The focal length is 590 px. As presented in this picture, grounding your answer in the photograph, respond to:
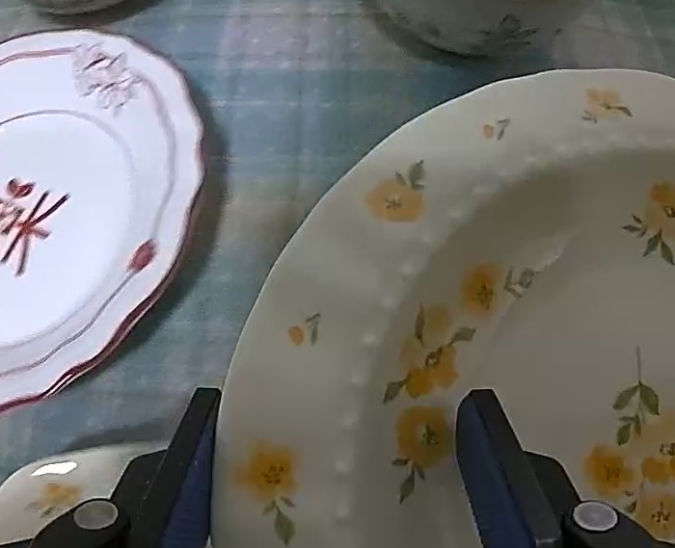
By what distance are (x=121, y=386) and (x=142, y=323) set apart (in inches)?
0.98

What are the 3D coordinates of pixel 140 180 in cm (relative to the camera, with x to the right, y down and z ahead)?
(-7.7, -3.6, 22.0)

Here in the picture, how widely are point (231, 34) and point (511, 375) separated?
0.725 feet

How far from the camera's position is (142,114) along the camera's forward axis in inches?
8.72

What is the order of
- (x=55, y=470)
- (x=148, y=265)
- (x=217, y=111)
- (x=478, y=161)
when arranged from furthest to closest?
(x=217, y=111) > (x=148, y=265) > (x=55, y=470) > (x=478, y=161)

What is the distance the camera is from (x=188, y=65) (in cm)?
26.4

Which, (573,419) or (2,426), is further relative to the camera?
(2,426)

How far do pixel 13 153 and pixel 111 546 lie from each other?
21.9 centimetres

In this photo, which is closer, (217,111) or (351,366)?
(351,366)

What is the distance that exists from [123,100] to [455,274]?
0.17 m

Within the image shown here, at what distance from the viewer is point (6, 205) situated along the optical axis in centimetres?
22.3

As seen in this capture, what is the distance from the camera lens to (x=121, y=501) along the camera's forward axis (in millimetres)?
82

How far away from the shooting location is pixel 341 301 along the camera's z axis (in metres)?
0.12

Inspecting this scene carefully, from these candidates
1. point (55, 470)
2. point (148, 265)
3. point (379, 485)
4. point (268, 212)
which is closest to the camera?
point (379, 485)

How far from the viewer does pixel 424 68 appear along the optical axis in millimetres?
262

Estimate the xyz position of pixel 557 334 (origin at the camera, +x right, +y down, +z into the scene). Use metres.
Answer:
(0.053, 0.015, 0.136)

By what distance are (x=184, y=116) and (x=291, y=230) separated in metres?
0.06

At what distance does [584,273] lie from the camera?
5.51 inches

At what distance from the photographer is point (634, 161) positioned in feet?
0.44

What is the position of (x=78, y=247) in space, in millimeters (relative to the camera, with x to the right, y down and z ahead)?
(-100, -9, 214)

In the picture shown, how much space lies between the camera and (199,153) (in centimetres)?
20.1

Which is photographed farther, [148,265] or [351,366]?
[148,265]

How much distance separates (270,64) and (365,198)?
16.7cm
